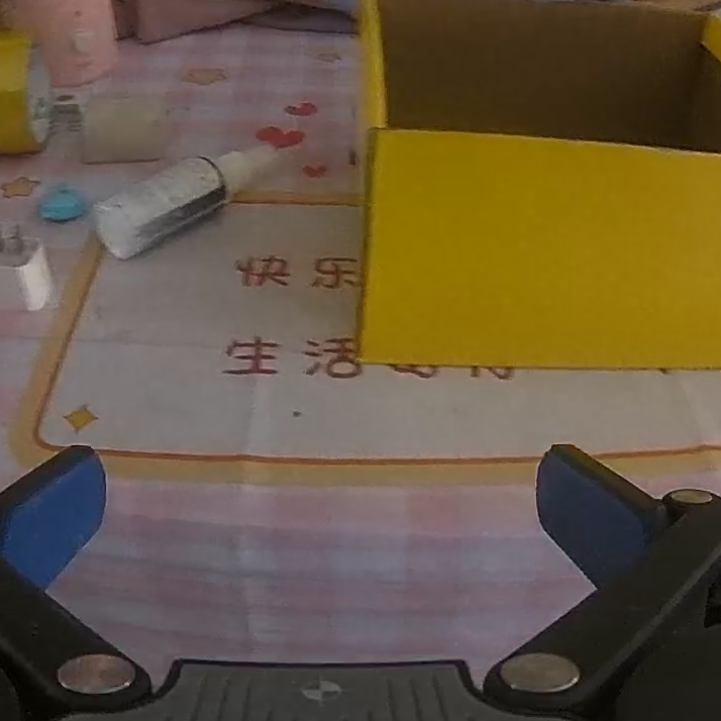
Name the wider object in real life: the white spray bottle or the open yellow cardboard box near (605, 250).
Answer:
The open yellow cardboard box.
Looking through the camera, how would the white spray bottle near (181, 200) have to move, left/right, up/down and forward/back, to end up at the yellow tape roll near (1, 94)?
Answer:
Left 127 mm; up 75 mm; forward 39 mm.
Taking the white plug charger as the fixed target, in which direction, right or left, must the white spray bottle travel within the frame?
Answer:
Left.
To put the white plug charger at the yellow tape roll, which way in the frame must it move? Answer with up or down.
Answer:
Up.
